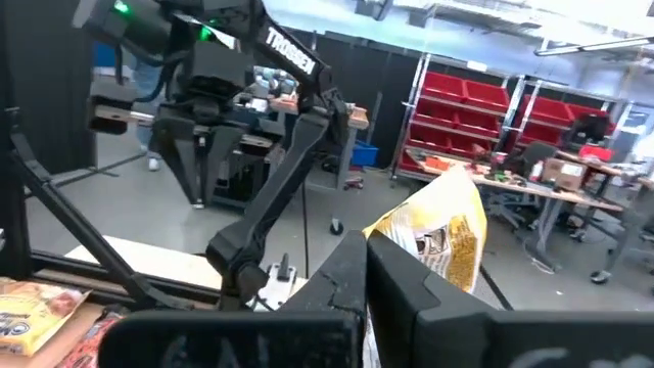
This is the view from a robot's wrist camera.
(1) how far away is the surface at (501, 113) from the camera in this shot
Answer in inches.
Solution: 160.0 in
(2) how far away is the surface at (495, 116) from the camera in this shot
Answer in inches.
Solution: 161.3 in
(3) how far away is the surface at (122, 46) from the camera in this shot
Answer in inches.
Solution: 12.4 in
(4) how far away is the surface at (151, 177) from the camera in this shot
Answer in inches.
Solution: 121.1 in
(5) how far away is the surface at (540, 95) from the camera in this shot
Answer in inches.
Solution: 170.5 in
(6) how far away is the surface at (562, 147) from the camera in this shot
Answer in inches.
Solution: 153.1 in
